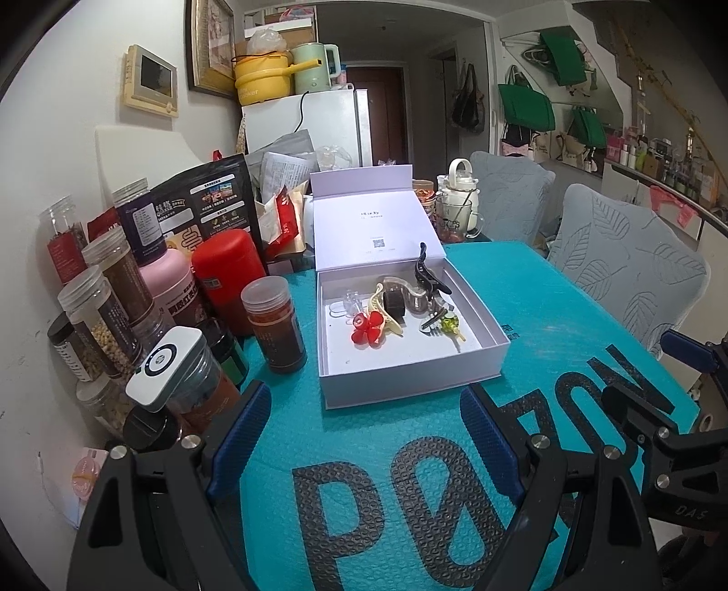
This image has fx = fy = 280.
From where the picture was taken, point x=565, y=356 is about 13 in away.
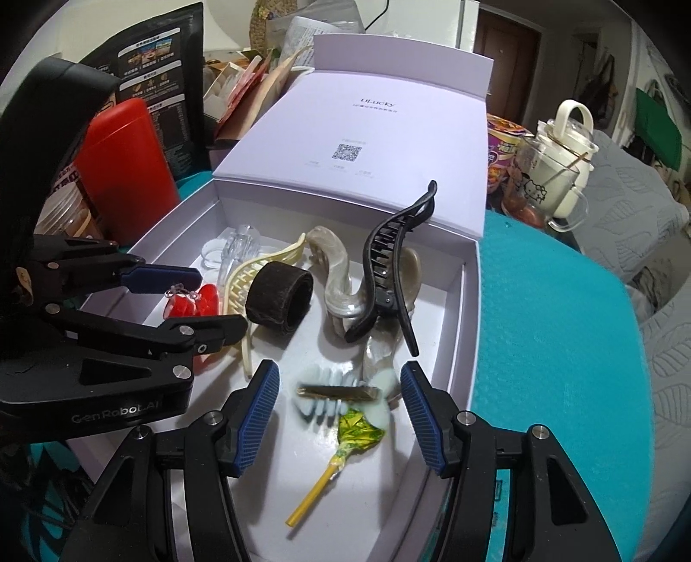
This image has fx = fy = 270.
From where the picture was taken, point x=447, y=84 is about 9 in away.
